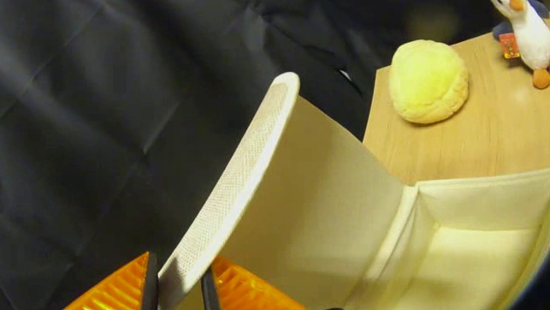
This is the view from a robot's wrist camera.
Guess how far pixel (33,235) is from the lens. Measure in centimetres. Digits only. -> 44
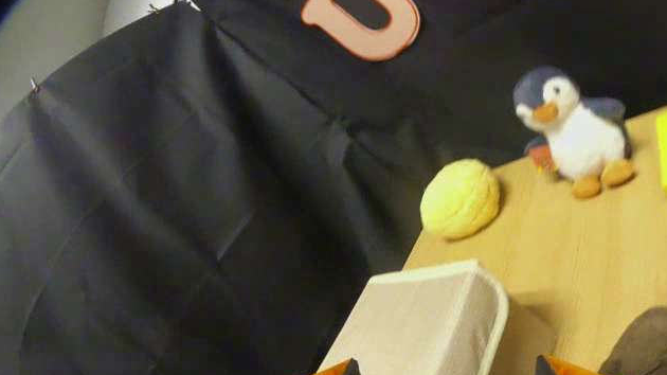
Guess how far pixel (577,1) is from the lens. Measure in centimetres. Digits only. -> 44
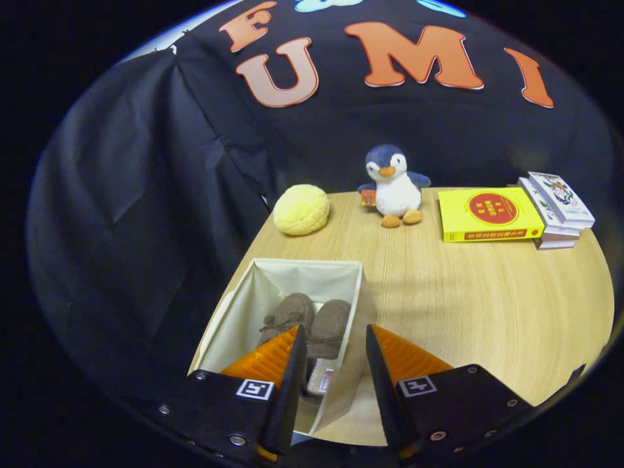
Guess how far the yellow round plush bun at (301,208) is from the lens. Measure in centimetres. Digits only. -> 55
